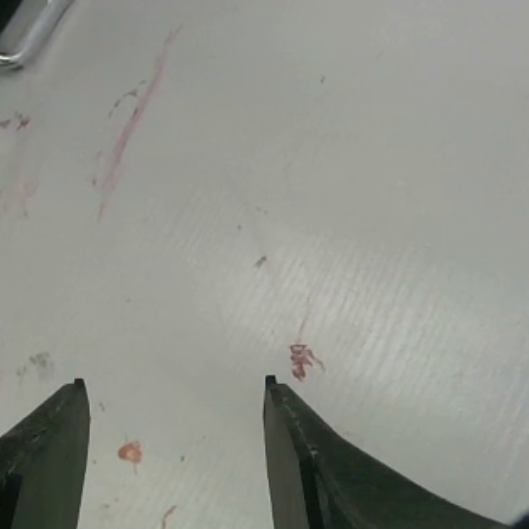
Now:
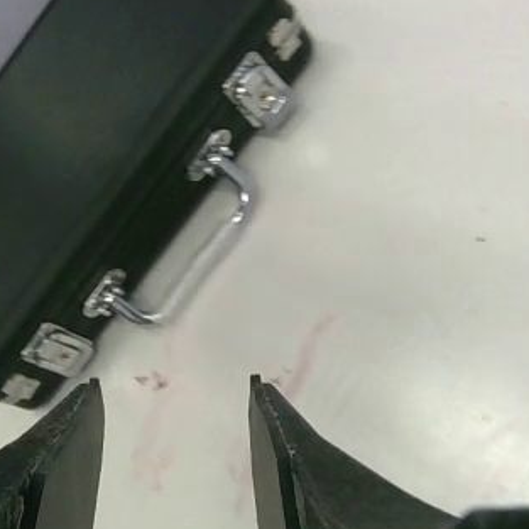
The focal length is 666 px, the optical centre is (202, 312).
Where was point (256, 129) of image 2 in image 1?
out of view
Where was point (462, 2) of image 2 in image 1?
out of view
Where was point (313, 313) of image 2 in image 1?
[165, 27]
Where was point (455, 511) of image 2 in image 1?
[293, 168]
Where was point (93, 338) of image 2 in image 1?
out of view
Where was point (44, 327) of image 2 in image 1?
out of view
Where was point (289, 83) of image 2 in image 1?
out of view
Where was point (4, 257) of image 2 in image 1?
out of view
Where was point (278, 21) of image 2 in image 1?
out of view
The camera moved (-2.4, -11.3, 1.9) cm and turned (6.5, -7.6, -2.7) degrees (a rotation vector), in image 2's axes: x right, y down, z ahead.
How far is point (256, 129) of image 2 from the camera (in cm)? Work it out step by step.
Match in image 1: out of view, so can't triangulate
Depth ≈ 40.8 cm
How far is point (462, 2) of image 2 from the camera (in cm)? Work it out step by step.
Match in image 1: out of view, so can't triangulate
Depth ≈ 36.5 cm
